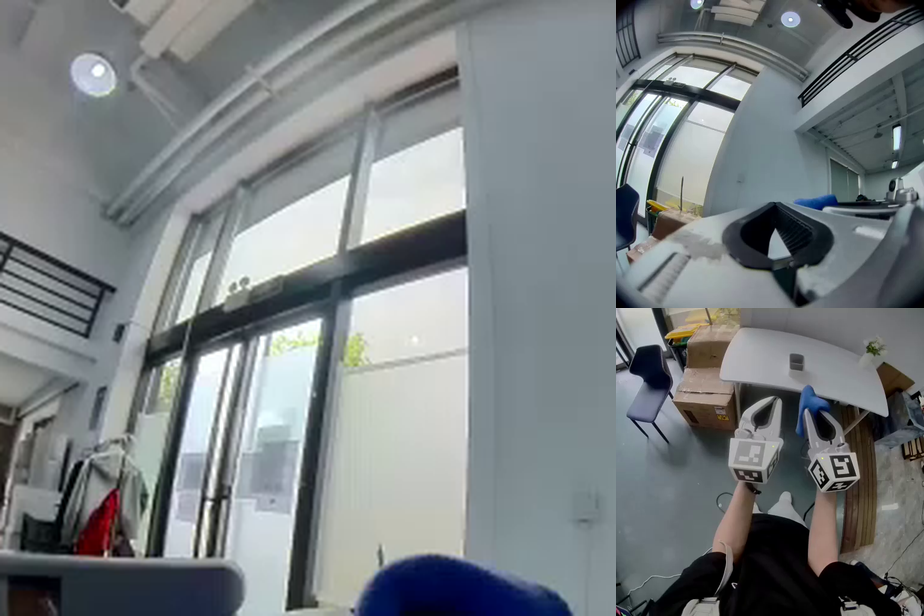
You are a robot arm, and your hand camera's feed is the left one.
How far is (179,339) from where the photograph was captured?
3536mm

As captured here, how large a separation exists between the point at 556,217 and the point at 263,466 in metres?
1.904

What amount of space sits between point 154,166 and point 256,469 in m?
3.844

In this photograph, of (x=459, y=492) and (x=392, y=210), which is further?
(x=392, y=210)

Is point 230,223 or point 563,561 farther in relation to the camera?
point 230,223

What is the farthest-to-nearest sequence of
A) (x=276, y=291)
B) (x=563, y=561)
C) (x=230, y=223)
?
(x=230, y=223) > (x=276, y=291) > (x=563, y=561)

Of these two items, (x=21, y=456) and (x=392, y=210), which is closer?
(x=392, y=210)

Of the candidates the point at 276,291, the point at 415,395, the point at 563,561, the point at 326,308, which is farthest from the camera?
the point at 276,291

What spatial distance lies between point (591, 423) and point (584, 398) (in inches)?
3.23

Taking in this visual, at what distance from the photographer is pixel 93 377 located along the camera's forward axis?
4260 mm

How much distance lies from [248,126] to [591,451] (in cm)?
409.8

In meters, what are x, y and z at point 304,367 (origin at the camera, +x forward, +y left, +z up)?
(2.273, 0.027, -0.344)

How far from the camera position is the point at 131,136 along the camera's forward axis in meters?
4.835

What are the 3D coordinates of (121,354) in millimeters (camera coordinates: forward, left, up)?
(3830, 1884, -398)

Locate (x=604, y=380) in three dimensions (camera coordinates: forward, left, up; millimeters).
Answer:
(907, -849, -165)

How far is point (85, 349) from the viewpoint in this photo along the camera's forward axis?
453.3cm

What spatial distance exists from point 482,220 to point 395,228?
0.924 meters

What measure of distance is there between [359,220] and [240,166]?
6.730 ft

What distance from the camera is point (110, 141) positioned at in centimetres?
491.3

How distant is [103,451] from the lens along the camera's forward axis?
9.019 feet

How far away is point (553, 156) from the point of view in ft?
4.680

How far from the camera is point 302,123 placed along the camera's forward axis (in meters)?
3.592

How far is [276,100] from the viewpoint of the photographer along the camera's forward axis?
12.085 feet
